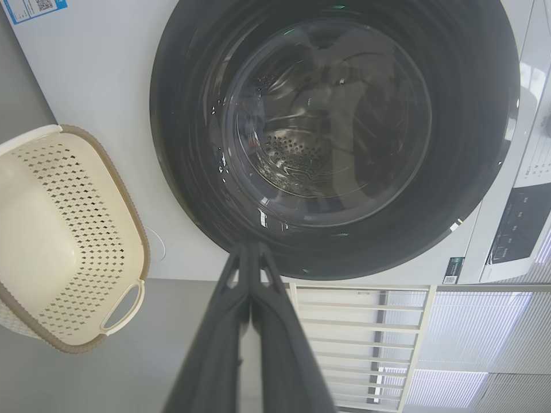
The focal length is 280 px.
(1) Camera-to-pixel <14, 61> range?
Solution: about 37.3 cm
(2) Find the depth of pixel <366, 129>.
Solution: about 39.4 cm
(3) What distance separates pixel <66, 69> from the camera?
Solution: about 37.8 cm
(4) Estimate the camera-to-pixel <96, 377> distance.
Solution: about 50.1 cm
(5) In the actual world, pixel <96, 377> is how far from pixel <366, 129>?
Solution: about 63.8 cm
